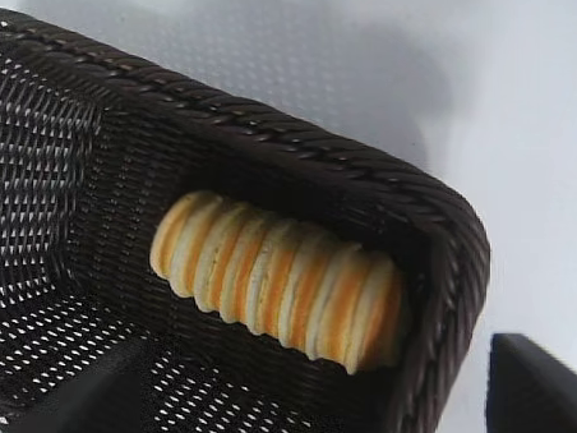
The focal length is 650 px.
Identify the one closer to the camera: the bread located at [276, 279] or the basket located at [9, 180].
bread
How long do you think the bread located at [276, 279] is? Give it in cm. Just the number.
13.1
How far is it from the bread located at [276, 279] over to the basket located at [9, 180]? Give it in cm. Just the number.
16.2
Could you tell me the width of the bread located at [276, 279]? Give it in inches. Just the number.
2.3
